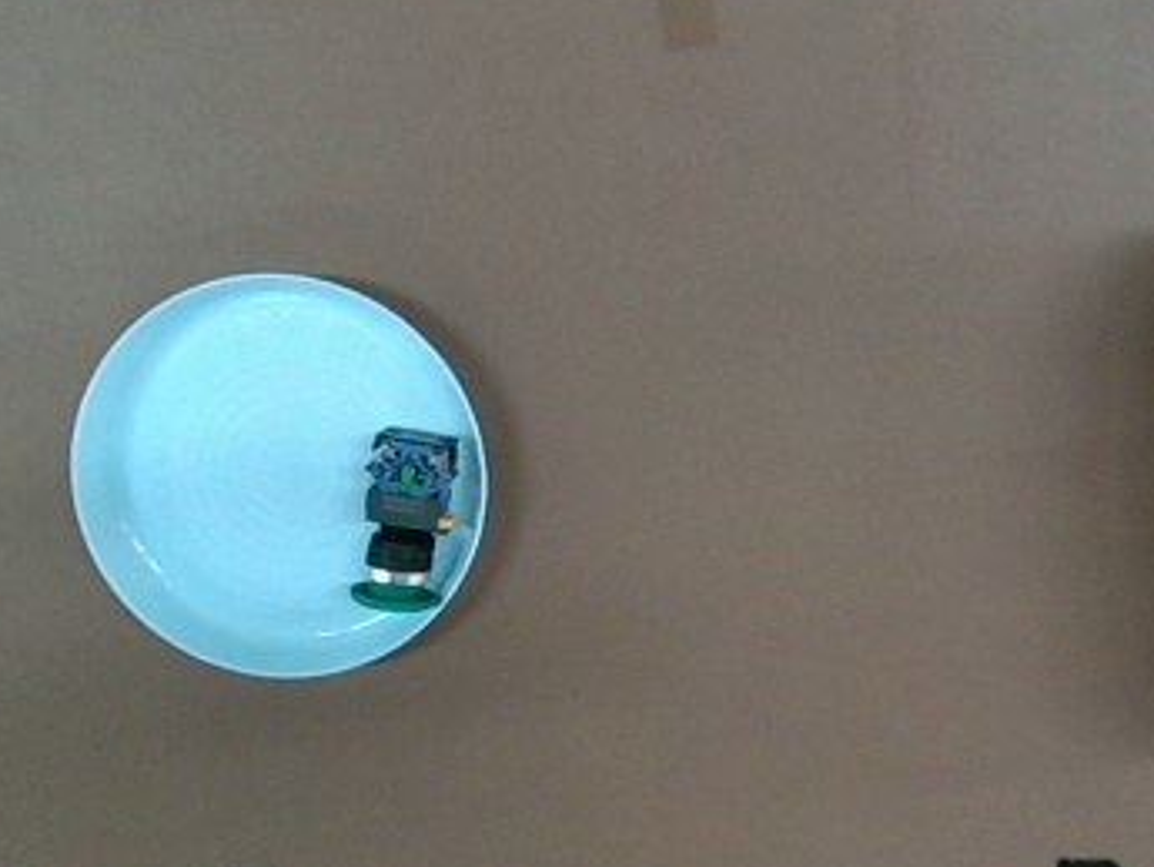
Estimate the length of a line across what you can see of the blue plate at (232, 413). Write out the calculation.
Actual size ≈ 18.3 cm
Edge pixels: (279, 276), (279, 677)
Apparent size = 677 - 276 = 401 px
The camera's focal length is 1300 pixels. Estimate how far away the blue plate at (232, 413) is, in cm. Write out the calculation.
Depth = focal length · actual size / apparent size = 1300 · 18.3 / 401 = 59.3 cm
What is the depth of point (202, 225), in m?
0.579
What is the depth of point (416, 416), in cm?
59.0
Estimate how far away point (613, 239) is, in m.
0.584
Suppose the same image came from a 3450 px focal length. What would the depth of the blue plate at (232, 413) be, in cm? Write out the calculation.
Depth = focal length · actual size / apparent size = 3450 · 18.3 / 401 = 157.4 cm
